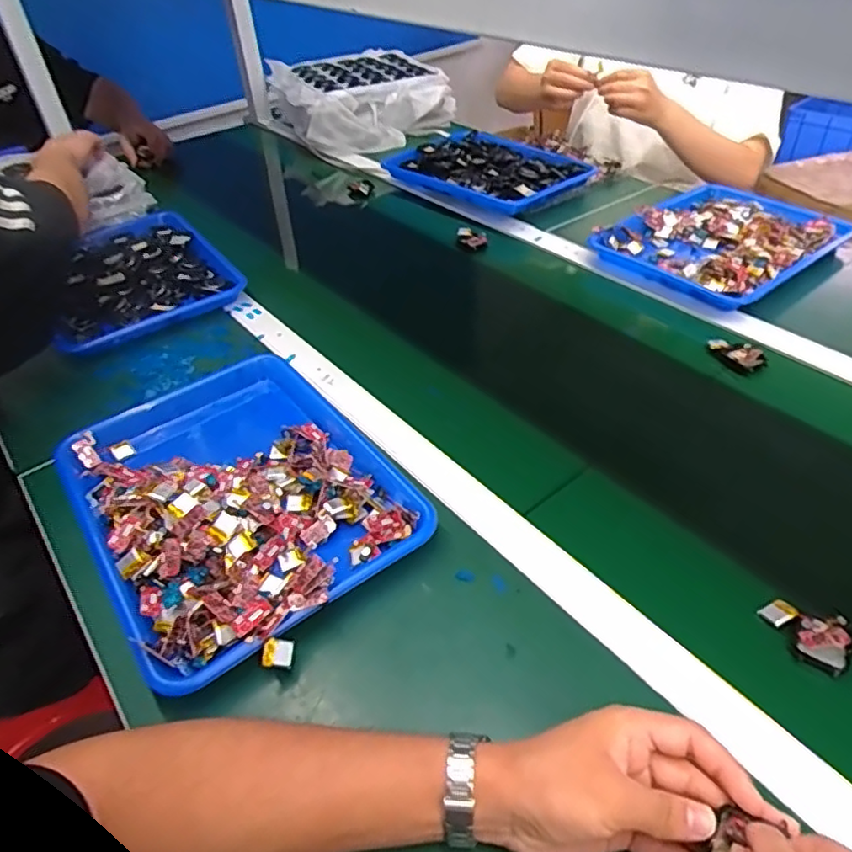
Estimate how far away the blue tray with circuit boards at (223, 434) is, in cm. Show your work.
Edges: (133, 656), (433, 506)
True size ≈ 31.7 cm
Apparent size = √((433 - 133)² + (656 - 506)²) = 335 px
Focal length ≈ 620 px
Distance = focal length · true size / apparent size = 620 · 31.7 / 335 = 58.7 cm
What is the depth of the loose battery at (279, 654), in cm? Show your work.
Edges: (261, 653), (294, 653)
True size ≈ 2.4 cm
Apparent size = 294 - 261 = 33 px
Distance = focal length · true size / apparent size = 620 · 2.4 / 33 = 45.1 cm
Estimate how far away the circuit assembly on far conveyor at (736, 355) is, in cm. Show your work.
Edges: (706, 350), (767, 359)
True size ≈ 7.0 cm
Apparent size = √((767 - 706)² + (359 - 350)²) = 62 px
Distance = focal length · true size / apparent size = 620 · 7.0 / 62 = 70.0 cm
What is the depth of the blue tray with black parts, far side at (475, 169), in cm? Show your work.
Edges: (382, 162), (595, 174)
True size ≈ 38.7 cm
Apparent size = √((595 - 382)² + (174 - 162)²) = 213 px
Distance = focal length · true size / apparent size = 620 · 38.7 / 213 = 112.6 cm
